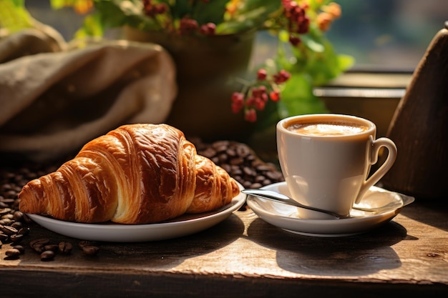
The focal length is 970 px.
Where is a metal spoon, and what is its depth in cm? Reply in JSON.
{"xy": [294, 203], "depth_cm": 75.7}
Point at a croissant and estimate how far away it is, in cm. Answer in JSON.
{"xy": [130, 179], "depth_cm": 73.1}
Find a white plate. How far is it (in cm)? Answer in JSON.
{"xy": [141, 231], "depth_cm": 71.9}
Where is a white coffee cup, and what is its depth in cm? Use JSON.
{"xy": [330, 161], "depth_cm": 73.0}
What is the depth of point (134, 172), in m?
0.73
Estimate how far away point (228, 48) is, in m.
0.99
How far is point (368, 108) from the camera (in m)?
1.07
